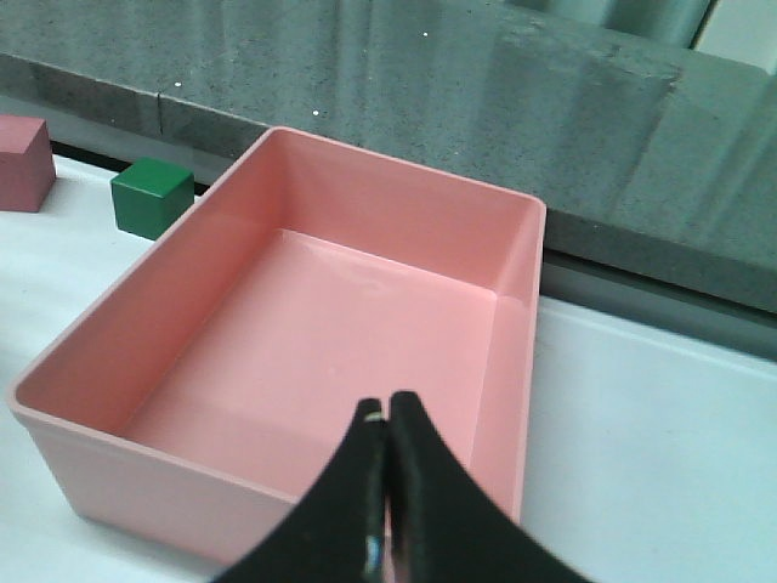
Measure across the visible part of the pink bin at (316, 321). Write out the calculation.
Actual span ≈ 25.0 cm
Edge pixels: (65, 331), (531, 368)
Apparent span = sqrt((531 - 65)^2 + (368 - 331)^2) = 467 px
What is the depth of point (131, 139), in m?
0.565
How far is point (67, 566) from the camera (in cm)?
31.5
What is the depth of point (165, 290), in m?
0.383
